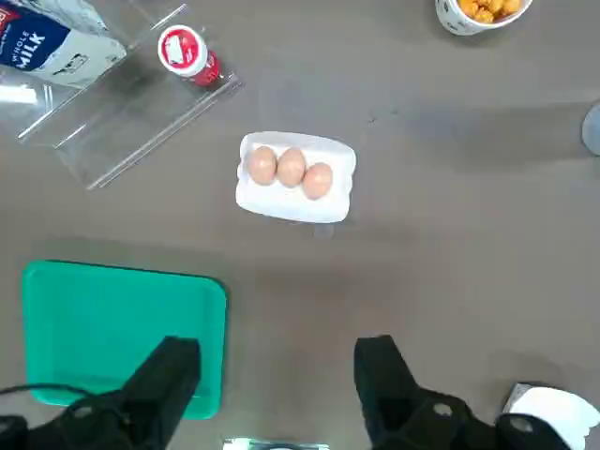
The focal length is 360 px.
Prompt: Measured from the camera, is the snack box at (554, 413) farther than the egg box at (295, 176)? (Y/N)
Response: Y.

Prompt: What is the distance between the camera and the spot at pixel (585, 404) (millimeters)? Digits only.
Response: 610

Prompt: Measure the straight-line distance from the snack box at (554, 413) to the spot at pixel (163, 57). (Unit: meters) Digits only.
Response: 0.821

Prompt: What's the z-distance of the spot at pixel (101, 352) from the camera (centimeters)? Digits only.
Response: 63.3

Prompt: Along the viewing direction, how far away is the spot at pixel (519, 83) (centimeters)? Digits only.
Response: 53.9

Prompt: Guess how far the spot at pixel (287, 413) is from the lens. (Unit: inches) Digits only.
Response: 26.0

